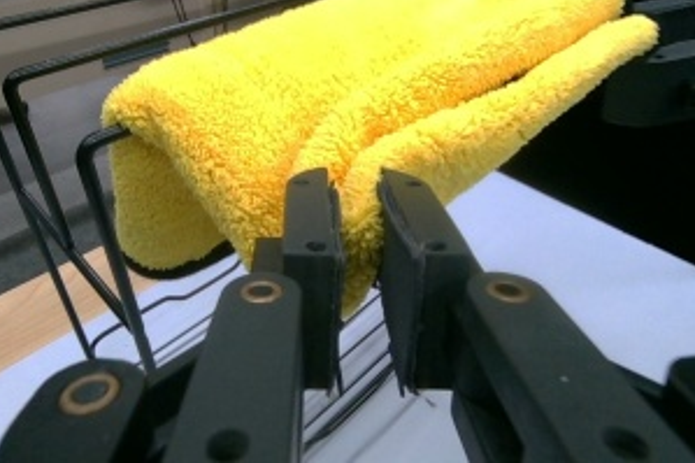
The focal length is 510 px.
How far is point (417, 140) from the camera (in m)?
0.115
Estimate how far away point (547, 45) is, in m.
0.141
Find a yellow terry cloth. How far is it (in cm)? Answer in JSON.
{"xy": [407, 75], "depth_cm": 12.9}
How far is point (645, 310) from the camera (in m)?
0.422
